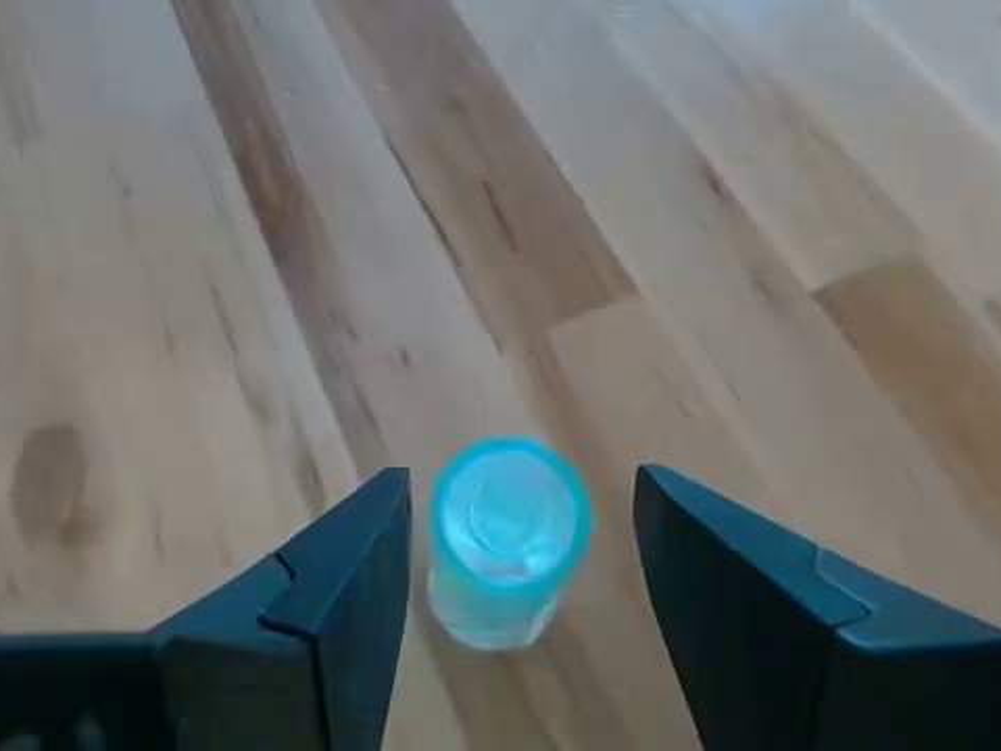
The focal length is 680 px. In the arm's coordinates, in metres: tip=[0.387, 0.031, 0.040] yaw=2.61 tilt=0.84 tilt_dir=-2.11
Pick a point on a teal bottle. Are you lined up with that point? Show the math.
Teal bottle: pixel (507, 537)
Spot straight below the gripper: (535, 490)
Error right in the image ≈ -0.006 m
Error up in the image ≈ -0.010 m
Image right, in the arm's axes = (cos(yaw), sin(yaw)) = (cos(2.61), sin(2.61)) = (-0.862, 0.507)
Image up, in the arm's axes = (-sin(yaw), cos(yaw)) = (-0.507, -0.862)
Move = error right · image right + error up · image up = -0.006 · (-0.862, 0.507) + (-0.010) · (-0.507, -0.862) = (0.010, 0.006) m
Goal = tip + move = (0.387, 0.031) + (0.010, 0.006) = (0.397, 0.037) m
Length of the move = √(0.010² + 0.006²) = 0.012 m
Lined up (within 0.02 m)? 0.012 < 0.02, so yes
